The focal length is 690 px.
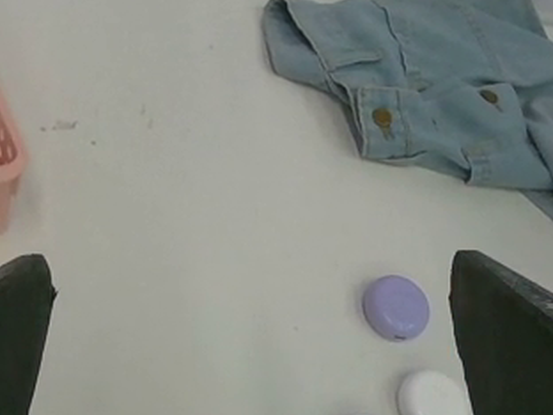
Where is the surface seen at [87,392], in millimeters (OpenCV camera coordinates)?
(-113, 110, 414)

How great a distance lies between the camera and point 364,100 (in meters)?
0.60

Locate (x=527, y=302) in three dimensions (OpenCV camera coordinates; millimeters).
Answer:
(41, 15, 113)

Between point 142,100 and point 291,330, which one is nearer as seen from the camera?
point 291,330

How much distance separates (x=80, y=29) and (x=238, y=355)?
321 millimetres

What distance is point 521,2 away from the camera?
772 mm

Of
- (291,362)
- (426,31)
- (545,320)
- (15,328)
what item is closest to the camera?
(545,320)

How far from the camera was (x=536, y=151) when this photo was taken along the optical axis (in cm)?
64.0

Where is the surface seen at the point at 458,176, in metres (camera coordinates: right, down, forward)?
(0.164, -0.028, 0.629)

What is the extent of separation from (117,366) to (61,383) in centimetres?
3.5

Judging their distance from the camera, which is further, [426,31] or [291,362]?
[426,31]

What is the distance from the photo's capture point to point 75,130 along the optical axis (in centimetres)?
52.6

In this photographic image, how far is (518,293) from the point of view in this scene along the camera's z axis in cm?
11.7

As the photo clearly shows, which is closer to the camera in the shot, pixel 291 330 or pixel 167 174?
pixel 291 330

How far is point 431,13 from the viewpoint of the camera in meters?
0.72

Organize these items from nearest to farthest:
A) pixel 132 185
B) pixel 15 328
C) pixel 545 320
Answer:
1. pixel 545 320
2. pixel 15 328
3. pixel 132 185

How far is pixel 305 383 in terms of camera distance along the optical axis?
464 mm

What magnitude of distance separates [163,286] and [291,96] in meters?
0.24

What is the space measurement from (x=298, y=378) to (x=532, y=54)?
0.46 meters

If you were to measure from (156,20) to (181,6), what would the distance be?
0.04m

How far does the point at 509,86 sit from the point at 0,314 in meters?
0.63

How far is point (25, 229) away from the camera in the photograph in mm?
464

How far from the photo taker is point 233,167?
55.4 centimetres
